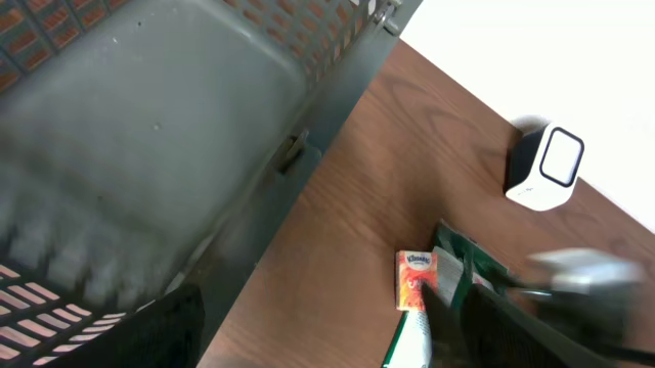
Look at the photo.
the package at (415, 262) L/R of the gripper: right
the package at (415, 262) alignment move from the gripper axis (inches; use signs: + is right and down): 4.3, 8.1
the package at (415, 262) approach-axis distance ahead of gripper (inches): 10.6
